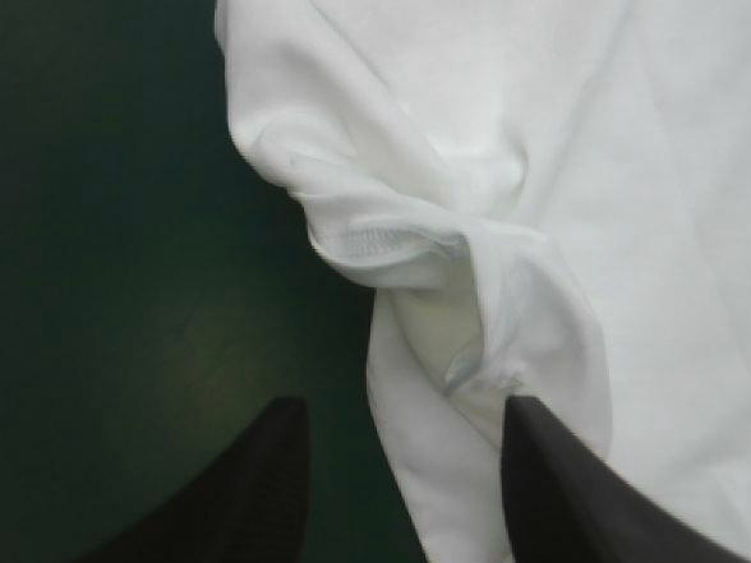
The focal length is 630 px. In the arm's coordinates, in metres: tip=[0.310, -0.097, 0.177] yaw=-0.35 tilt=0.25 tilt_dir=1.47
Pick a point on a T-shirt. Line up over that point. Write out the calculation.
T-shirt: at (511, 192)
Where the gripper would land: (423, 343)
Gap right in the image ≈ 0.028 m
Gap up in the image ≈ 0.046 m
Image right, in the arm's axes = (cos(yaw), sin(yaw)) = (cos(-0.35), sin(-0.35)) = (0.939, -0.343)
Image up, in the arm's axes = (-sin(yaw), cos(yaw)) = (0.343, 0.939)
Move = gap right × image right + gap up × image up = 0.028 × (0.939, -0.343) + 0.046 × (0.343, 0.939) = (0.042, 0.034) m
Goal = tip + move = (0.310, -0.097) + (0.042, 0.034) = (0.352, -0.063) m
Distance to move = √(0.042² + 0.034²) = 0.054 m
Lined up already (within 0.02 m)? 0.054 ≥ 0.02, so no
